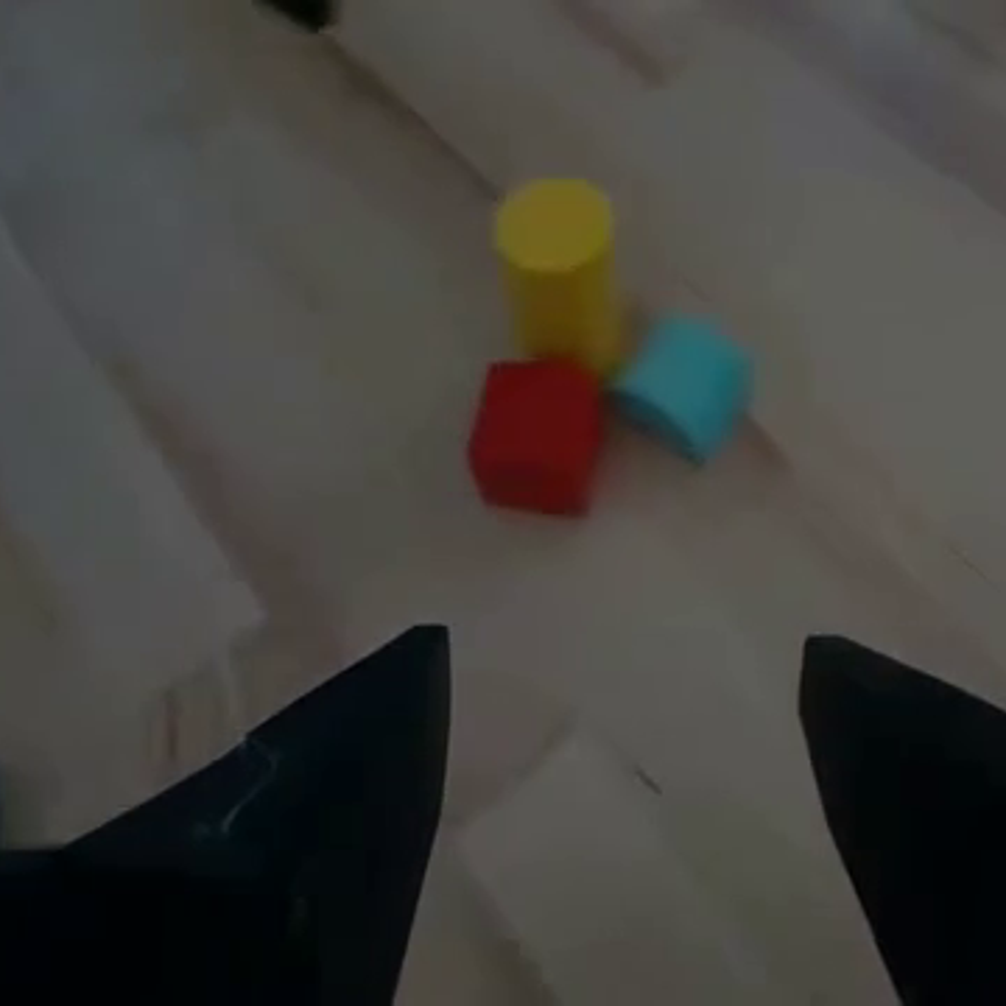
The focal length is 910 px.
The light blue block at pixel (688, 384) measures 3.6 centimetres across.
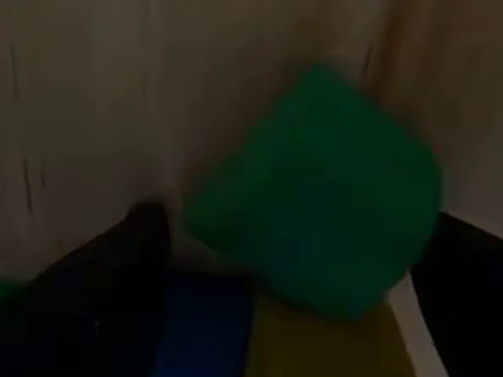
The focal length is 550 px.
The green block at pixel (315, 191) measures 3.3 centimetres across.
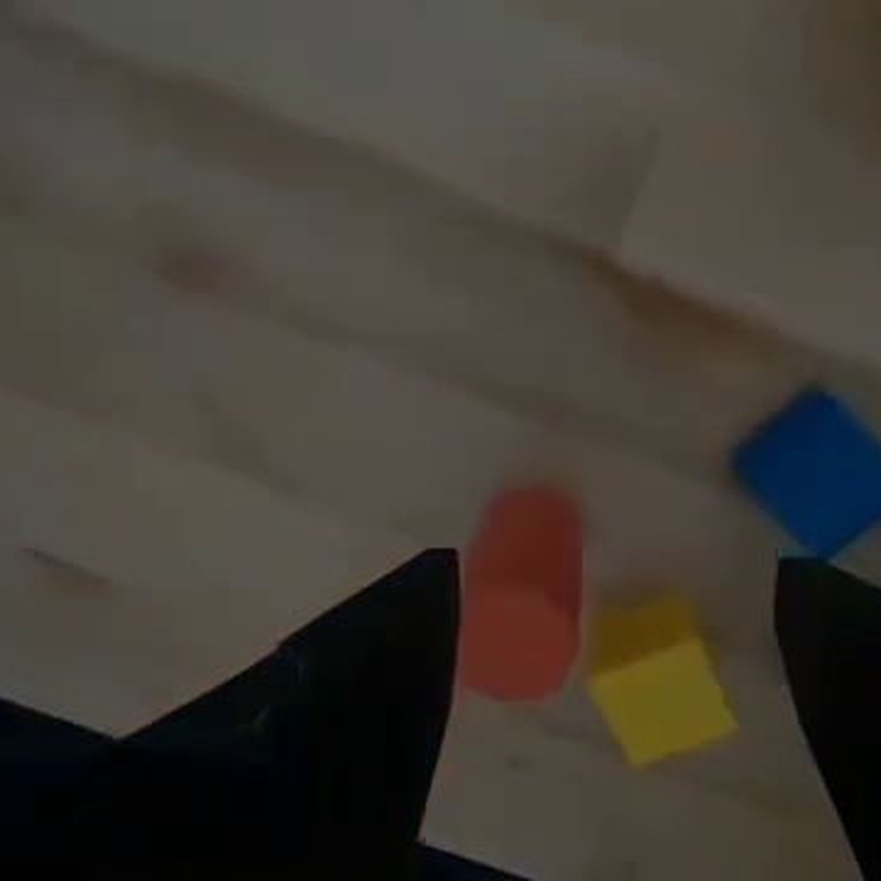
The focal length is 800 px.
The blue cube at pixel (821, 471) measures 3.8 centimetres across.
